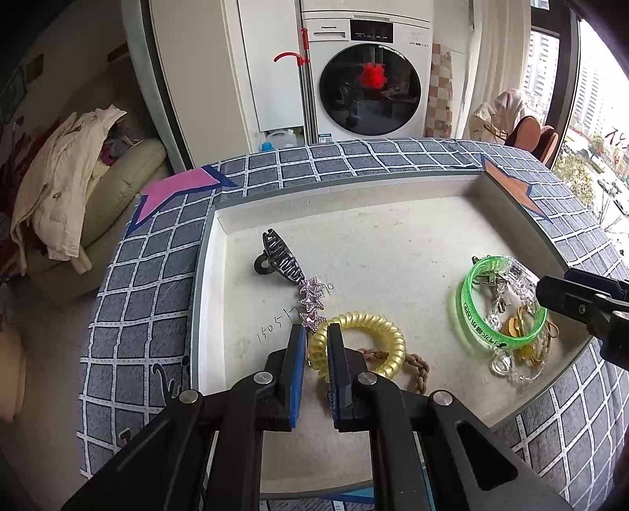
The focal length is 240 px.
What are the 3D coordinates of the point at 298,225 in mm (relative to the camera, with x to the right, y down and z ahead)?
(-17, -39, 216)

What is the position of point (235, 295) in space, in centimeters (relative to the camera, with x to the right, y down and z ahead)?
(-6.2, 2.0, 17.7)

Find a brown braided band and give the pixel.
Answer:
(418, 363)

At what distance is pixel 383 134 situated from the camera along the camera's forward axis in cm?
108.2

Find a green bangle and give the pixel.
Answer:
[469,310]

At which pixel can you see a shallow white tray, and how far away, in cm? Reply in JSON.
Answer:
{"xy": [393, 184], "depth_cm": 21.3}

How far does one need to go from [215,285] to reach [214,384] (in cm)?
7.5

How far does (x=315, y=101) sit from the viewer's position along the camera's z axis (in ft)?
2.84

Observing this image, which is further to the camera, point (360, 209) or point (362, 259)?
point (360, 209)

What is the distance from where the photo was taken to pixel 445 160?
0.29 m

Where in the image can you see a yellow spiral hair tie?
(387, 334)

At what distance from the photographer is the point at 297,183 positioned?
26.7 centimetres

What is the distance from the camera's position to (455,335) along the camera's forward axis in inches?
5.62

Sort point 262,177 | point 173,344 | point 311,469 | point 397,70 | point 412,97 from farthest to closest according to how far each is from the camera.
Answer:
point 412,97 > point 397,70 > point 262,177 > point 173,344 > point 311,469

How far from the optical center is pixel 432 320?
0.15m

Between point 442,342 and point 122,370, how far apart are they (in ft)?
0.82

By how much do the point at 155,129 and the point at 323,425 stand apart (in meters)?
1.17

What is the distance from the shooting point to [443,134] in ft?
3.63

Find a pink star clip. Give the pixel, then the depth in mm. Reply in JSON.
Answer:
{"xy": [311, 300], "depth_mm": 162}

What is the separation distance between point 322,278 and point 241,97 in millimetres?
880

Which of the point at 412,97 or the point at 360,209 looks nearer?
the point at 360,209

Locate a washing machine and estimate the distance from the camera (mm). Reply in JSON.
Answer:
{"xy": [369, 74], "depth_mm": 824}

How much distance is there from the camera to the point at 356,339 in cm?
14.8
